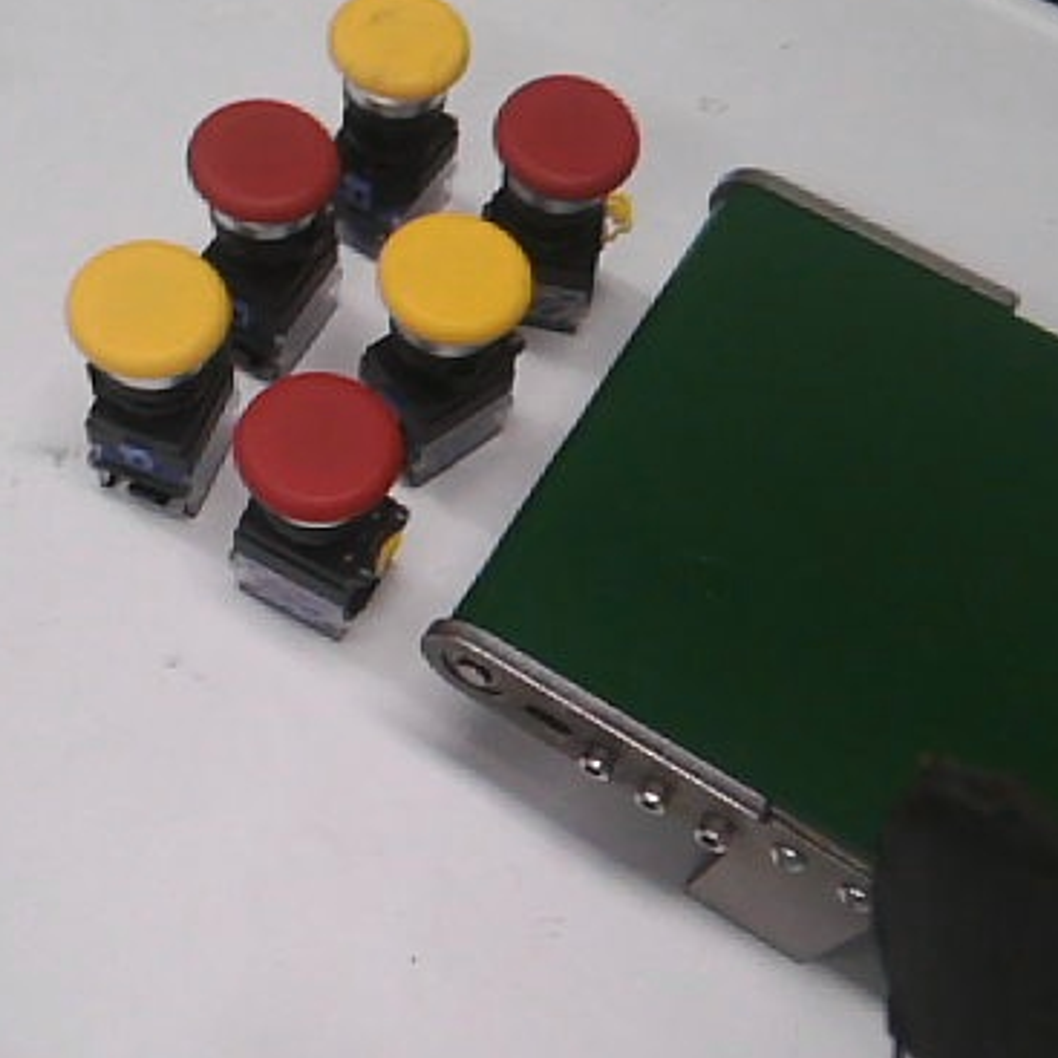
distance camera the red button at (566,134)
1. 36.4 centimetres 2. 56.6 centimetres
1
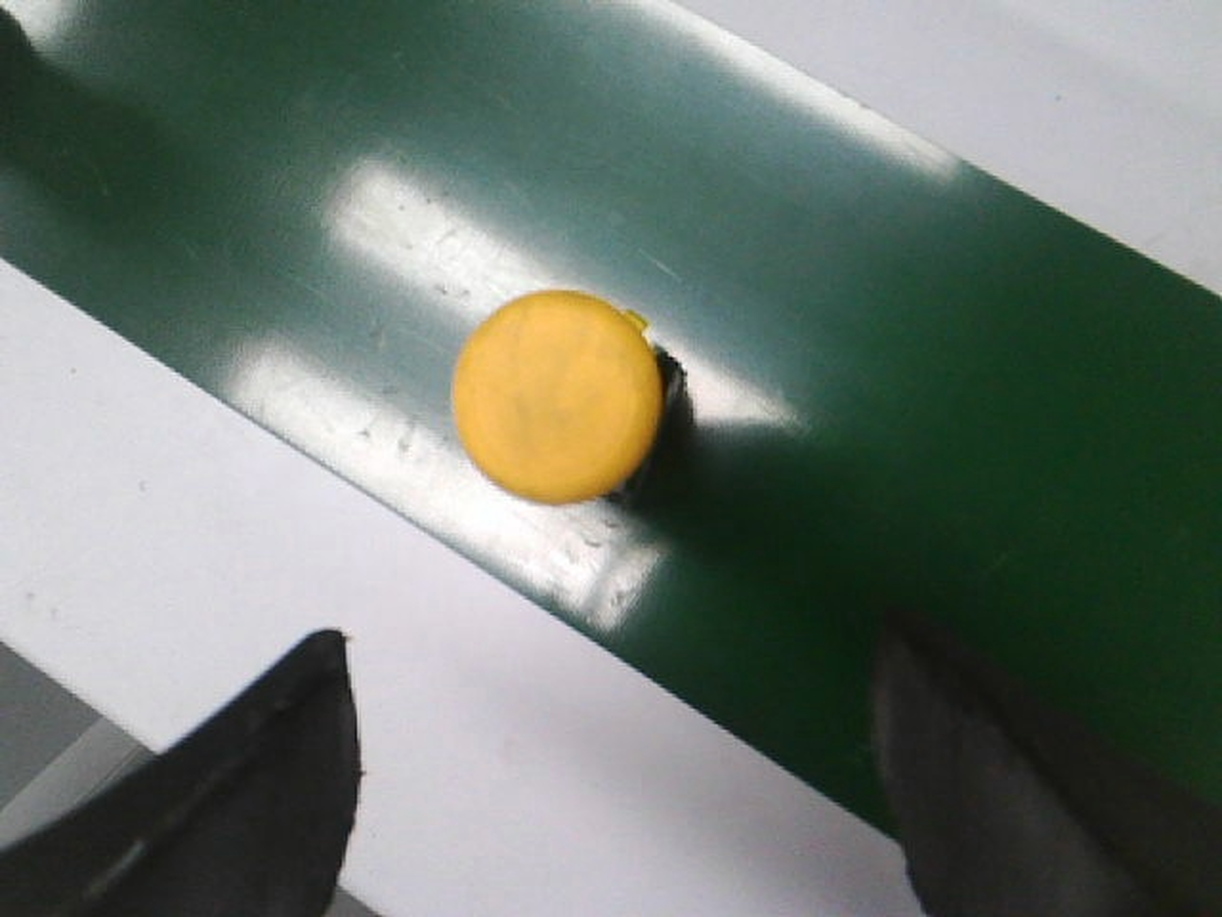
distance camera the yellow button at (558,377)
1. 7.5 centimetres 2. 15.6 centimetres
2
